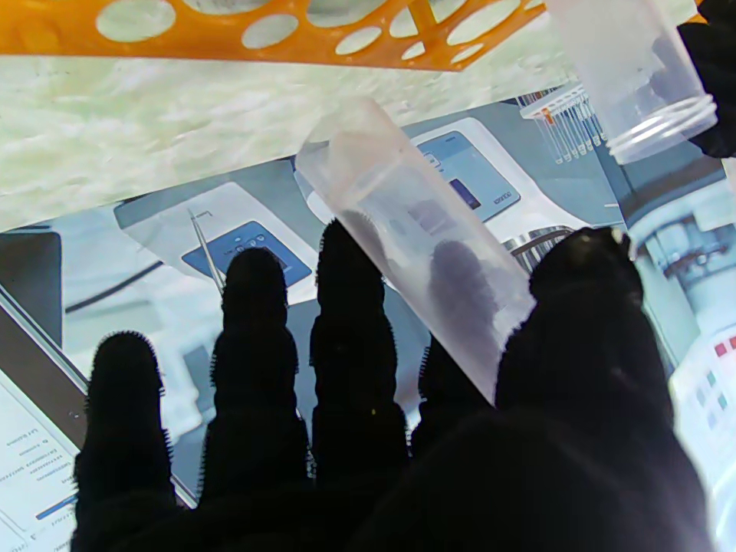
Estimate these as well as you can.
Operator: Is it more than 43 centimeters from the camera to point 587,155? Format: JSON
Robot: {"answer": true}
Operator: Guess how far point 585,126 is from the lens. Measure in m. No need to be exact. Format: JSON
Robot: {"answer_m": 1.04}
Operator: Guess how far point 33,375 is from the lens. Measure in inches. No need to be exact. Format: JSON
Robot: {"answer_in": 16}
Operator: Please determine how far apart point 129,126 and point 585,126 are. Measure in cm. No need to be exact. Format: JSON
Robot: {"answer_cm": 107}
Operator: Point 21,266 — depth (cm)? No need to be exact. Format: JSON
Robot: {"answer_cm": 41}
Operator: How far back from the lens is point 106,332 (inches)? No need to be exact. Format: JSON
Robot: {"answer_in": 17}
